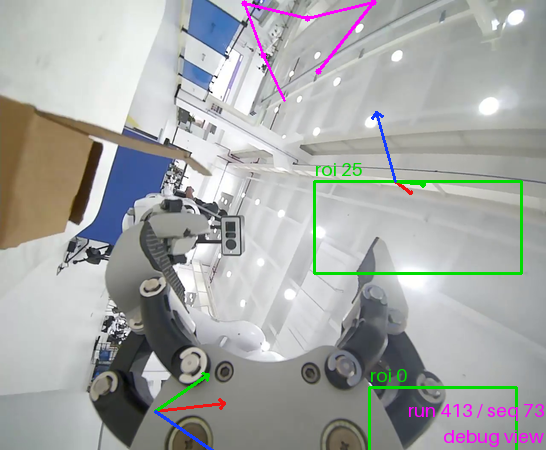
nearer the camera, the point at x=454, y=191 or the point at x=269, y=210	the point at x=454, y=191
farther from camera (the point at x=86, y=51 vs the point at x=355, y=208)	the point at x=355, y=208
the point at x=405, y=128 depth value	5.59 meters
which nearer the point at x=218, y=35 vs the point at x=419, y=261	the point at x=218, y=35
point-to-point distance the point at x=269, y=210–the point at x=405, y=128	6.17 meters
